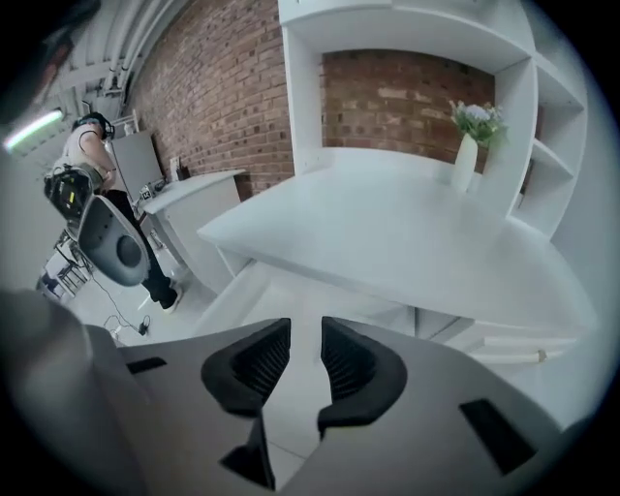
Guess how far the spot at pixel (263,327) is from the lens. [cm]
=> 8.4cm or so.
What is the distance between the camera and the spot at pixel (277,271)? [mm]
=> I'd say 339mm.
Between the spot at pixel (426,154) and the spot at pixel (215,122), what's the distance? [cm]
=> About 122.7cm.
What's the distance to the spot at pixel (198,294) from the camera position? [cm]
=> Maybe 93.1cm.
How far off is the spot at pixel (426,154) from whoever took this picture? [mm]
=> The camera is 450mm from the spot at pixel (426,154).
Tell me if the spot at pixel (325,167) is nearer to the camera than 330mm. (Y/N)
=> N.
